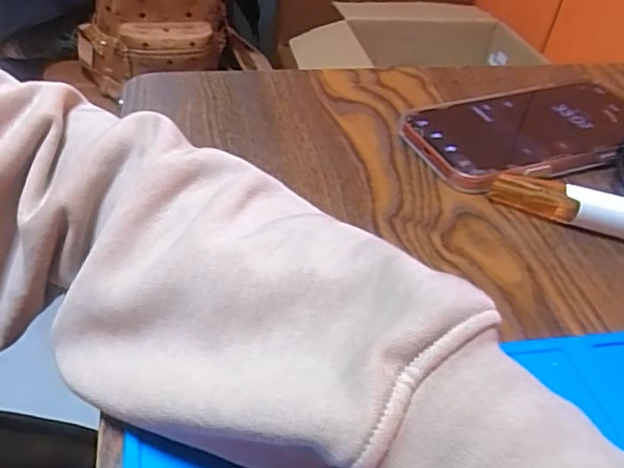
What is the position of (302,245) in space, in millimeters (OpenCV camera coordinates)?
(-4, 4, 225)

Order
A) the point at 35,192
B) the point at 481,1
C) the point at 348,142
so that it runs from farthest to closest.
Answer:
the point at 481,1 > the point at 348,142 > the point at 35,192

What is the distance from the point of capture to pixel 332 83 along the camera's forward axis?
1.495ft

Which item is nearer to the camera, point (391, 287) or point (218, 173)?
point (391, 287)

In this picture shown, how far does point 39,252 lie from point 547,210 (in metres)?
0.267

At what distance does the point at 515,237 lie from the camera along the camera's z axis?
0.336 meters

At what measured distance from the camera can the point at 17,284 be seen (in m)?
0.254

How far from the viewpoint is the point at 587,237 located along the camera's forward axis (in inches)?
13.37

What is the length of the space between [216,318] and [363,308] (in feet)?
0.169

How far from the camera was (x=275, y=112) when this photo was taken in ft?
1.358

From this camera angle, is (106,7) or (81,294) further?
(106,7)

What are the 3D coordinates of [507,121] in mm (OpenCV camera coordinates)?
(132, -77, 422)

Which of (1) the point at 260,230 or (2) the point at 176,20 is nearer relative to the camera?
(1) the point at 260,230

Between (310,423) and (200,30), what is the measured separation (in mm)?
880

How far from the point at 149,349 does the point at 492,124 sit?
0.961 ft

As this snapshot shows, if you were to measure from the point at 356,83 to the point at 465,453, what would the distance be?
0.334 meters

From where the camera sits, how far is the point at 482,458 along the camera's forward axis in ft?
0.569

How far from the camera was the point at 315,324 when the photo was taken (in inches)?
8.11

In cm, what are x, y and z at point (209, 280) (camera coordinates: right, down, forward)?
(-3.7, 1.7, 21.3)

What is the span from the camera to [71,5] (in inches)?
38.57

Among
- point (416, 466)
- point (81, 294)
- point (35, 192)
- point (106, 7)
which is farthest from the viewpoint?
point (106, 7)

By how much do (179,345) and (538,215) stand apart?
224mm

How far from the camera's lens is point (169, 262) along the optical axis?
0.219 m
